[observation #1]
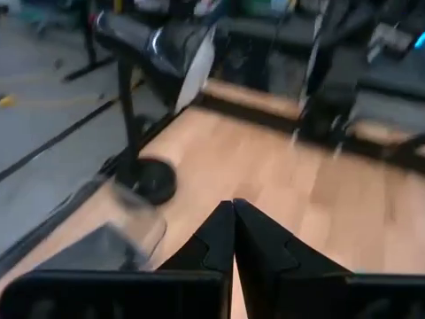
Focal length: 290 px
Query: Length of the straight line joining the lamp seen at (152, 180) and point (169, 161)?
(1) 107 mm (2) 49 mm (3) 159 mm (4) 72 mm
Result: (1) 107 mm
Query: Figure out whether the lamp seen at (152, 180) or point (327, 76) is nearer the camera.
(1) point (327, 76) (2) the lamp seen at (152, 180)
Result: (2) the lamp seen at (152, 180)
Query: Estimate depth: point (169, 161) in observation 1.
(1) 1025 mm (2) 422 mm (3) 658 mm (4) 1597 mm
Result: (3) 658 mm
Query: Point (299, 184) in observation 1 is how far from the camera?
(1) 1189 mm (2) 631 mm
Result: (2) 631 mm
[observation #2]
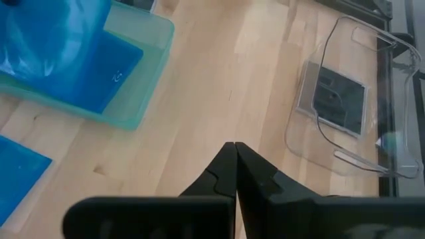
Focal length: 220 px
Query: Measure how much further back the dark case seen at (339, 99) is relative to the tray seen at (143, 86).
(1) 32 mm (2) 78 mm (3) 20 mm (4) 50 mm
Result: (2) 78 mm
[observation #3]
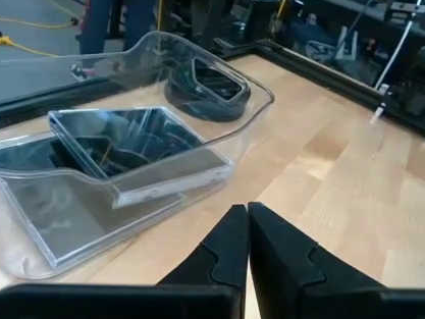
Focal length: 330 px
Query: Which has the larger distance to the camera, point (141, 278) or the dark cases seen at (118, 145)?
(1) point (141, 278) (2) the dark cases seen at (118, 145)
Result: (2) the dark cases seen at (118, 145)
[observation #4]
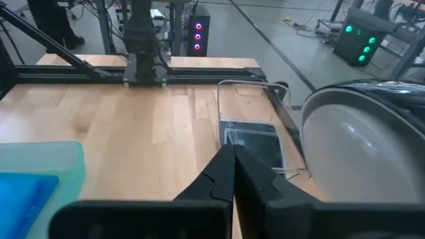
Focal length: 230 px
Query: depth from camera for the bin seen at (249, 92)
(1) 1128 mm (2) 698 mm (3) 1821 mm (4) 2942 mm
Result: (2) 698 mm
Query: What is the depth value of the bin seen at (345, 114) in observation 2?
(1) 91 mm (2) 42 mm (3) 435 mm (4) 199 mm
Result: (3) 435 mm
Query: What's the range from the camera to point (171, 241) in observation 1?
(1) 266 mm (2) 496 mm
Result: (2) 496 mm
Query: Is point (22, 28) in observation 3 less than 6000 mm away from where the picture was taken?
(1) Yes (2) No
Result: (1) Yes
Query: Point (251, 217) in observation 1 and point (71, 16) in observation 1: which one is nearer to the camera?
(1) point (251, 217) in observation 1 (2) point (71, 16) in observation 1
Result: (1) point (251, 217) in observation 1
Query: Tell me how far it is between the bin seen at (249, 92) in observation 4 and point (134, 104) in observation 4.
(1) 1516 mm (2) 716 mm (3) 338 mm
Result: (3) 338 mm
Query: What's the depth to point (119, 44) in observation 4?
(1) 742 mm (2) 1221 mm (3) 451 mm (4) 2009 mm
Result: (4) 2009 mm
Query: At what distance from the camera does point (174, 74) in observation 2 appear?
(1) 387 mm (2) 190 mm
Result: (1) 387 mm
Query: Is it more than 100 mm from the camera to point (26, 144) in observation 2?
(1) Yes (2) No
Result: (1) Yes
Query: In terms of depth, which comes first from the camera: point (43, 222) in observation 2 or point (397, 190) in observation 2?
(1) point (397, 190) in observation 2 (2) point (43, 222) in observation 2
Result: (2) point (43, 222) in observation 2
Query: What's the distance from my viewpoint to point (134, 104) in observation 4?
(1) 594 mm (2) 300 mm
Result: (1) 594 mm
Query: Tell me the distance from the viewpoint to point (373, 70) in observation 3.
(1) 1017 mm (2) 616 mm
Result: (1) 1017 mm
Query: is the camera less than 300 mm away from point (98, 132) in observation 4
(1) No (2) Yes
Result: (1) No
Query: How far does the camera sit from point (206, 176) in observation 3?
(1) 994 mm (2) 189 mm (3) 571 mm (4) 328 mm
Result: (4) 328 mm
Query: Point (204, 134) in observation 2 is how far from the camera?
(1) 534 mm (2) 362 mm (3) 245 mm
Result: (2) 362 mm
